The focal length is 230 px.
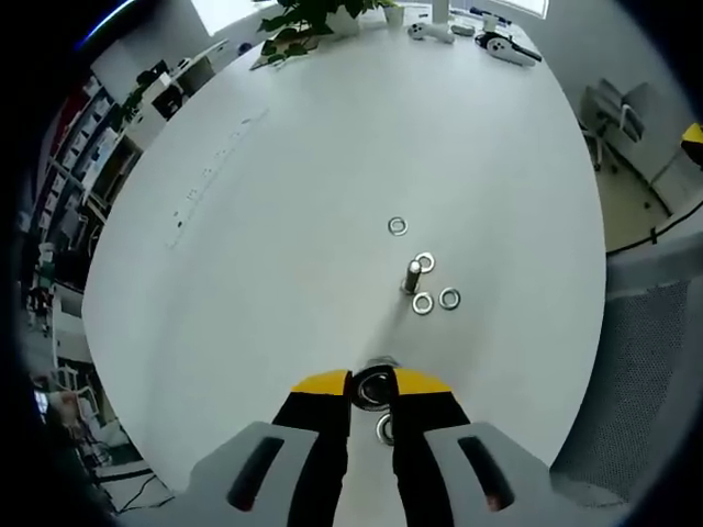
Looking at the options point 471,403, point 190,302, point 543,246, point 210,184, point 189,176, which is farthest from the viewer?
point 189,176

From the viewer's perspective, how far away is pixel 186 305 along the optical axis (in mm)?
231

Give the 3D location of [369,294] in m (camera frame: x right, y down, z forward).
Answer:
(0.002, 0.024, 0.208)

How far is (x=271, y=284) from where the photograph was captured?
0.223 meters

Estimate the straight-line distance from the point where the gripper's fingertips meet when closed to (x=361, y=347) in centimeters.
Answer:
7.3

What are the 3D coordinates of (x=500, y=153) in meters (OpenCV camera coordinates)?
(0.172, -0.150, 0.240)

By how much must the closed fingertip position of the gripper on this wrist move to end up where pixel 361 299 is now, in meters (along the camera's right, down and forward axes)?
(-0.003, -0.023, 0.084)

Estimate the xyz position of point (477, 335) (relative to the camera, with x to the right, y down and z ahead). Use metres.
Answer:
(0.097, 0.060, 0.185)

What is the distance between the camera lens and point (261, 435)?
5.1cm

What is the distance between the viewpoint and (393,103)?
287mm

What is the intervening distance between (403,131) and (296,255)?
208mm

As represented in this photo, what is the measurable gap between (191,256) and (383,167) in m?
0.278

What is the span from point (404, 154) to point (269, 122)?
0.246m

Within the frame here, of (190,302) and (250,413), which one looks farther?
(190,302)

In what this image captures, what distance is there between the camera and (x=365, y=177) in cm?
24.7

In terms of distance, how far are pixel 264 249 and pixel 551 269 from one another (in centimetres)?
31.3

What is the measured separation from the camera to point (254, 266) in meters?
0.232

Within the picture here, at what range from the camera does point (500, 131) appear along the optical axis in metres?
0.252

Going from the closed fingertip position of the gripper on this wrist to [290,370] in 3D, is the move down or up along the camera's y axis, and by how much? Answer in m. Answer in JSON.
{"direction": "down", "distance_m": 0.046}

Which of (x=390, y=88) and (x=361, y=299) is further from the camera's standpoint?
(x=390, y=88)

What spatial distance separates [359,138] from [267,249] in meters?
0.180

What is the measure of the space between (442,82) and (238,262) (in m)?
0.433

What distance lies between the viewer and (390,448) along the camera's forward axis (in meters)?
0.163

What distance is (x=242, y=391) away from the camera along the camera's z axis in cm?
19.3

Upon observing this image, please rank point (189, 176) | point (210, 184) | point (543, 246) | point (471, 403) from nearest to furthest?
1. point (471, 403)
2. point (543, 246)
3. point (210, 184)
4. point (189, 176)

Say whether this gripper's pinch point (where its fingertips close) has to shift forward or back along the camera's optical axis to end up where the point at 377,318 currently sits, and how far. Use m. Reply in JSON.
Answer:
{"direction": "forward", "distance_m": 0.077}

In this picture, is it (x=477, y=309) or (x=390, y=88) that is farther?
(x=390, y=88)
